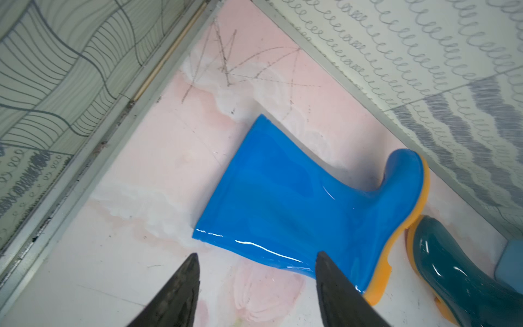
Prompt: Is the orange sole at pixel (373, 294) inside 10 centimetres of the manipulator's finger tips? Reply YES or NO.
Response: NO.

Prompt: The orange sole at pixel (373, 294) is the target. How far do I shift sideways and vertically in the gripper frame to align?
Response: Right by 15.8 centimetres; down by 17.9 centimetres.

